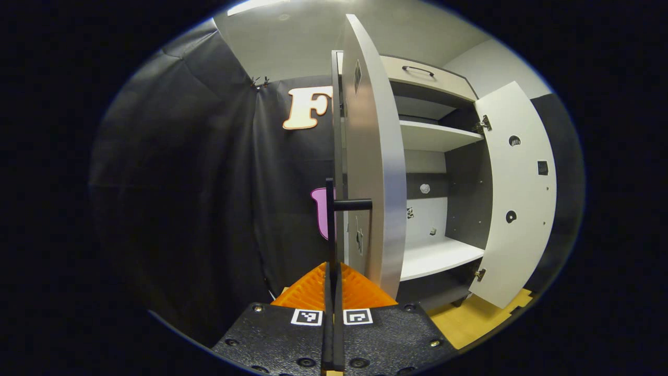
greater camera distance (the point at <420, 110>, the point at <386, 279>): The point at <420, 110>.
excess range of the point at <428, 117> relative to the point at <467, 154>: 0.128 meters.
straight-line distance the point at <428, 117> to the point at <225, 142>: 0.854 meters.
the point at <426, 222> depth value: 0.639 meters.
